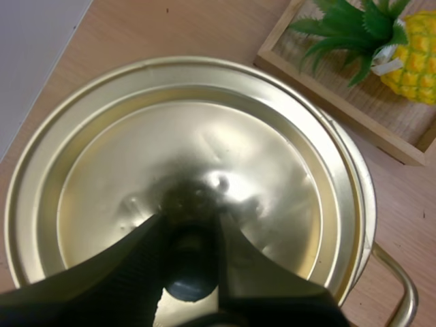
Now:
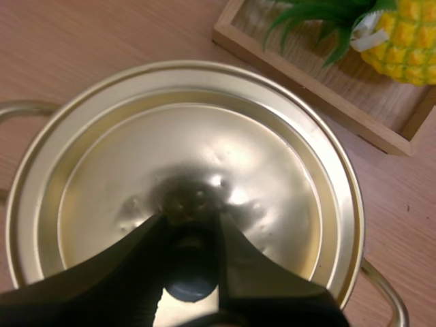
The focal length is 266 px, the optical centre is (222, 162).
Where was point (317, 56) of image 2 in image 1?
[343, 78]
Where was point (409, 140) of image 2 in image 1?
[424, 152]
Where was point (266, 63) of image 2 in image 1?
[299, 83]
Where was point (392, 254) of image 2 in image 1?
[408, 257]
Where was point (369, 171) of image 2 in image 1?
[387, 179]
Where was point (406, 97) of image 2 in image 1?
[421, 114]
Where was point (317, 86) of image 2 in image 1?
[342, 103]
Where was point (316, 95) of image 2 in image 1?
[341, 110]
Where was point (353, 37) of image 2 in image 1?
[373, 63]
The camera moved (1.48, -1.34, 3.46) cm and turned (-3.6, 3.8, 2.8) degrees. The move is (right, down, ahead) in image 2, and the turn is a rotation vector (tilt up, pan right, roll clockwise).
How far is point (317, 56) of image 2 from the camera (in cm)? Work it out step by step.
Match in image 1: (343, 78)
Lens distortion: small
Corrected for the turn = (343, 78) rotated by (3.6, -3.8, -2.8) degrees = (320, 56)
Disparity in x = 320 − 317 = 3 px, too small to triangulate
Estimated depth ≈ 18.5 cm
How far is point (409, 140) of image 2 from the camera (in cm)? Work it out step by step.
Match in image 1: (424, 152)
Lens distortion: small
Corrected for the turn = (424, 152) rotated by (3.6, -3.8, -2.8) degrees = (397, 127)
Disparity in y = 127 − 140 = -13 px
Pixels from centre = 127 − 162 = -35 px
Depth = (focal length × move down − pixels from centre × move ahead) ÷ disparity = (266 × (-1.34) − (-35) × 3.46) ÷ (-13) = (-356.44 − (-121.1)) ÷ (-13) = -235.34 ÷ (-13) = 18.1 cm
